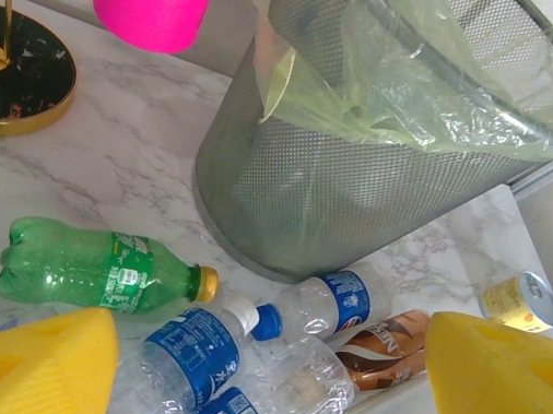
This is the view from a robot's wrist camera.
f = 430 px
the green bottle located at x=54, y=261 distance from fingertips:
24.8 cm
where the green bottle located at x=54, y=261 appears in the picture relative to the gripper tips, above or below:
above
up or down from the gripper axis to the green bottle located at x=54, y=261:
down
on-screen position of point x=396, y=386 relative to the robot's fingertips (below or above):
below
